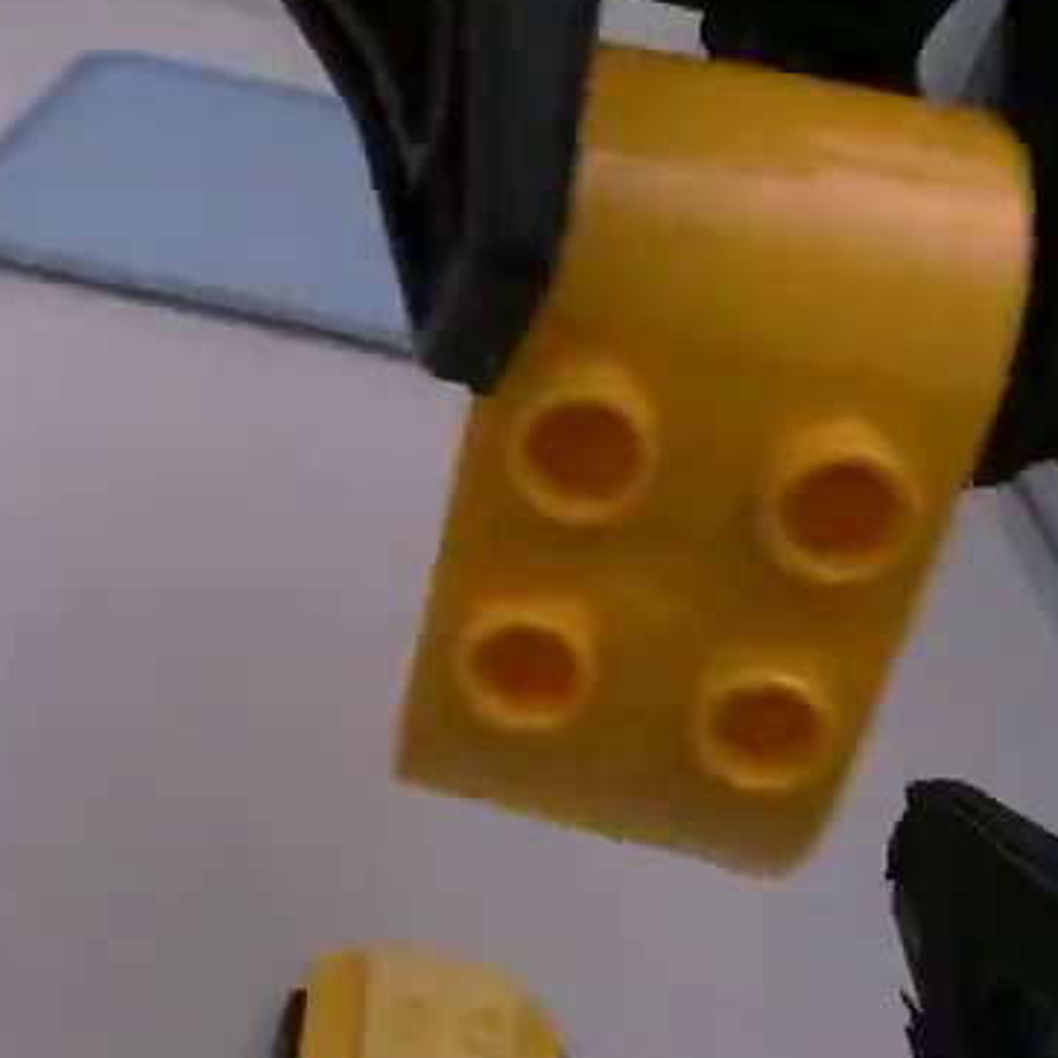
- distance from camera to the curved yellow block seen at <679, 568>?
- The curved yellow block seen at <679, 568> sits about 71 millimeters away.
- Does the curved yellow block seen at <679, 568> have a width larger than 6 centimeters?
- No
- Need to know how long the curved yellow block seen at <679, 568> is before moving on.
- Looks like 53 millimeters.
